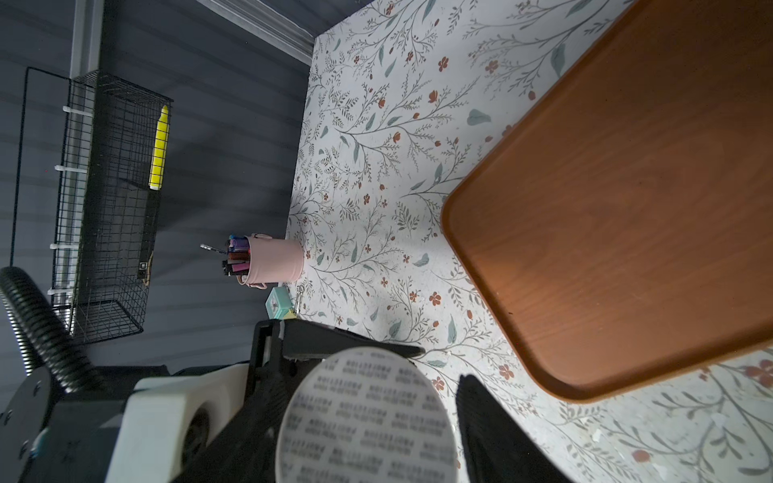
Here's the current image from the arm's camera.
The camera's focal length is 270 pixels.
Should the TCP slide left or right to align with the brown tray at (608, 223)? Reply in plain English.
To grasp the brown tray, the jaws have to slide right.
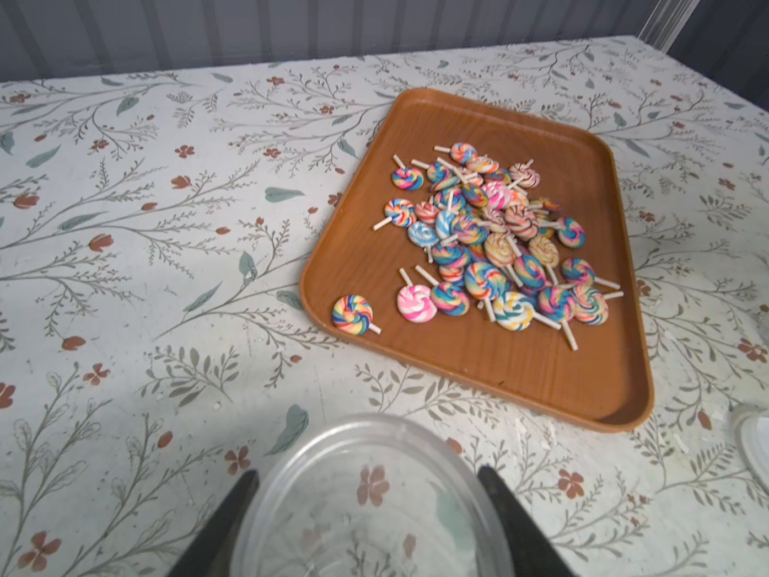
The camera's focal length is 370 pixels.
Should the TCP slide left or right to align with the brown tray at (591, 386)? Reply in plain English.
To grasp the brown tray, the jaws have to slide right.
